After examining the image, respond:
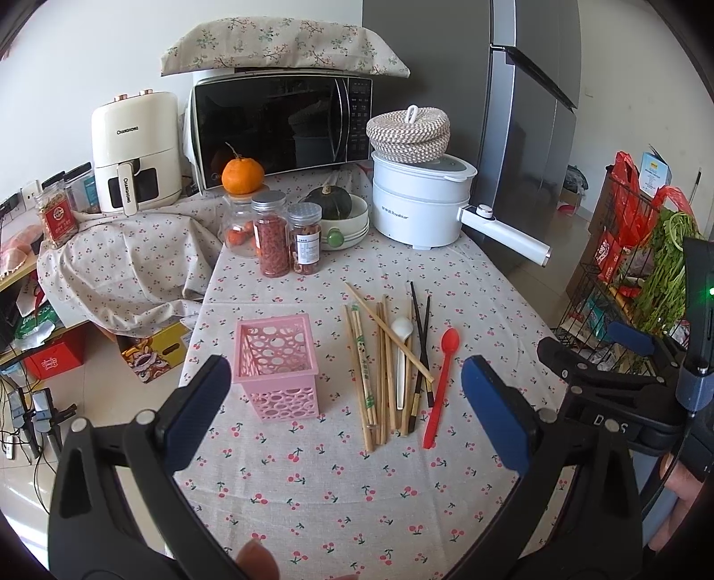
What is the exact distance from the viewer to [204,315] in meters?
0.398

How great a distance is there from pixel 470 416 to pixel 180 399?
12.50 inches

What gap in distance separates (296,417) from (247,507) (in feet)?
0.396

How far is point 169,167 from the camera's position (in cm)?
51.1

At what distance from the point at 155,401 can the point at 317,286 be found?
1.841 feet

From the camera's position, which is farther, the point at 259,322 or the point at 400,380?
the point at 400,380

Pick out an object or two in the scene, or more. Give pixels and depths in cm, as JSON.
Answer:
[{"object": "red spoon", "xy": [442, 384], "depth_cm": 31.4}, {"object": "pink perforated utensil holder", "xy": [277, 364], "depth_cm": 31.1}, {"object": "white spoon", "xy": [402, 329], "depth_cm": 38.0}, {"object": "white electric pot", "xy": [420, 201], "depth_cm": 50.0}, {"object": "microwave", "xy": [281, 130], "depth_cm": 55.2}, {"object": "squash", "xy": [344, 214], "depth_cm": 54.0}]

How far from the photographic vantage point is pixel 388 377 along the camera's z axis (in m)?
0.327

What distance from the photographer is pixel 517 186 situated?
0.655 metres

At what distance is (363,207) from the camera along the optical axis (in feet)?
1.862

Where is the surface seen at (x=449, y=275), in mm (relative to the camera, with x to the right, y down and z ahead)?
(203, -9, 509)

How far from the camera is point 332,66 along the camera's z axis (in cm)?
48.9

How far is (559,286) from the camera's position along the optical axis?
39.65 inches

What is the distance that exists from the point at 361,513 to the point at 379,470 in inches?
2.11

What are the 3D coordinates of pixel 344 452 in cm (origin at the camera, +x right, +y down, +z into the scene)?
(-0.1, 18.2, 25.0)

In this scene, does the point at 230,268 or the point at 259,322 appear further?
the point at 230,268

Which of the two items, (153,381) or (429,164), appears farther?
(153,381)

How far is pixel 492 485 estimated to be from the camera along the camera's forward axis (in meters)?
0.201
